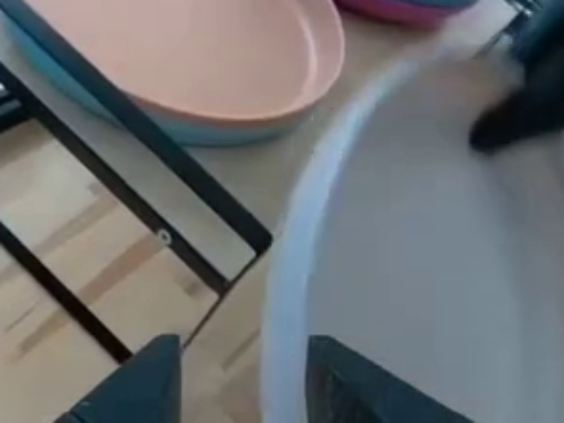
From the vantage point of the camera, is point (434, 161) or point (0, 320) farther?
point (0, 320)

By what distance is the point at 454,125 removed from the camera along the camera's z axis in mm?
230

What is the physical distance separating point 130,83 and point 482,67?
6.30 inches

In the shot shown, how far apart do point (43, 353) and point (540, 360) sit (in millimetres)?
262

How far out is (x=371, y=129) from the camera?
0.643 feet

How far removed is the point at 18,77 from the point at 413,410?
0.827ft

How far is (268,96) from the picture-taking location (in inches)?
13.41

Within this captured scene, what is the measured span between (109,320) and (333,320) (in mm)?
238

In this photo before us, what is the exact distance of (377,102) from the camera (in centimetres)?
18.8

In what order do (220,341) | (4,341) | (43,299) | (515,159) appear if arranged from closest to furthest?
(515,159), (4,341), (43,299), (220,341)

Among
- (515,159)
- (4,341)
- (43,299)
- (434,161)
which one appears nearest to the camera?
(434,161)

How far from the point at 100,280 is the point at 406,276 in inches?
9.64

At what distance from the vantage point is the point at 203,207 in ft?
0.895

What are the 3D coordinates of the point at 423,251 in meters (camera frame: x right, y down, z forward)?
(0.048, 0.014, 0.221)

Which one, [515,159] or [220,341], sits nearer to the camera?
[515,159]

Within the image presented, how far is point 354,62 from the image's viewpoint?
1.305 ft

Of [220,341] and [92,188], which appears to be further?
[92,188]

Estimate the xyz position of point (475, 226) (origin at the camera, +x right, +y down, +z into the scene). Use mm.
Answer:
(71, 6, 244)

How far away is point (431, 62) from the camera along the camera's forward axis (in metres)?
0.209

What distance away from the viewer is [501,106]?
234 millimetres

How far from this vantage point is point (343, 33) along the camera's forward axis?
1.229 feet

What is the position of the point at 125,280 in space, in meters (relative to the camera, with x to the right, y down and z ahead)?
(-0.106, 0.046, 0.405)

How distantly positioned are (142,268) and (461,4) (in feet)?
0.900
